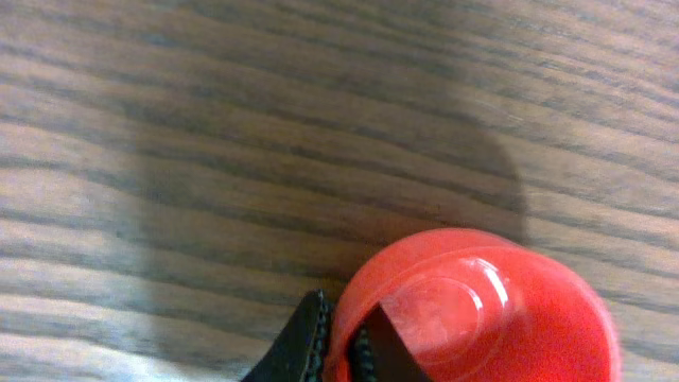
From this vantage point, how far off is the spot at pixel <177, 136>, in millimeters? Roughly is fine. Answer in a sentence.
That's 89mm.
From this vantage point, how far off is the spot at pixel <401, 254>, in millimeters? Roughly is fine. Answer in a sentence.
That's 92mm.
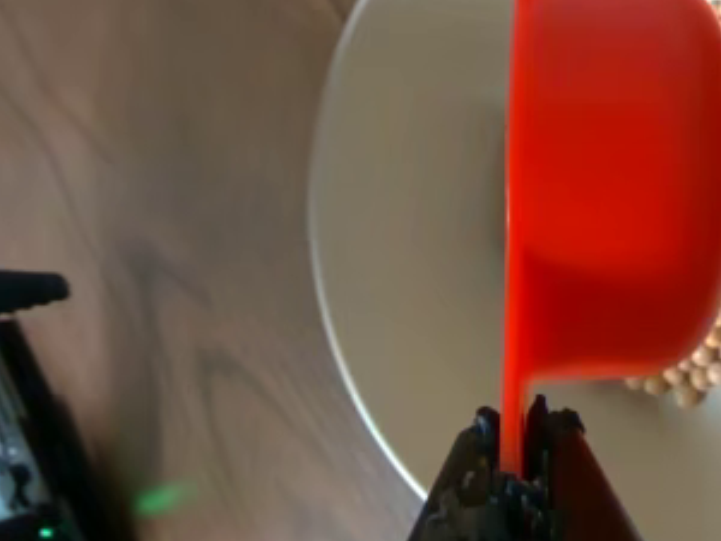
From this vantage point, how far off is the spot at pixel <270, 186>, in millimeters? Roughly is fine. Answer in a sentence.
That's 423mm.
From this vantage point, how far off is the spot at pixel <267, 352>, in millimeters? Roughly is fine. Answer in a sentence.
That's 432mm.
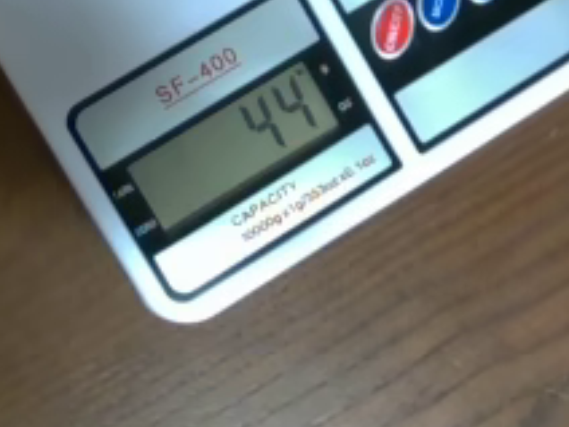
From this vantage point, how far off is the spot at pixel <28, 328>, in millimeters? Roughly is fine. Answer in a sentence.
That's 222mm.
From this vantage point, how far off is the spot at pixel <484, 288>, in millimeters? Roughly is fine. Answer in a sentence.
That's 245mm.
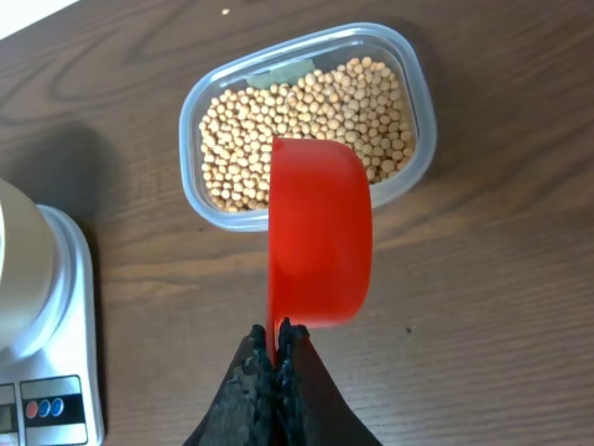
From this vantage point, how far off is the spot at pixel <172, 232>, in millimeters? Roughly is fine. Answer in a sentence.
That's 341mm.
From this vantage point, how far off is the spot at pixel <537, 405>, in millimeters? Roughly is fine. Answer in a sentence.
That's 252mm.
